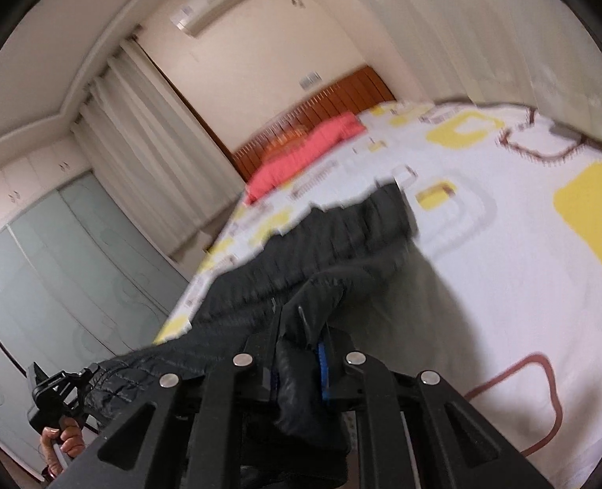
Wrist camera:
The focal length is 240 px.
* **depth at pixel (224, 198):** 2.17 m
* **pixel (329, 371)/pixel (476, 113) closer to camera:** pixel (329, 371)
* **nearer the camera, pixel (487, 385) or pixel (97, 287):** pixel (487, 385)
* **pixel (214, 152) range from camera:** 1.87 m
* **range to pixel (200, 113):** 1.83 m
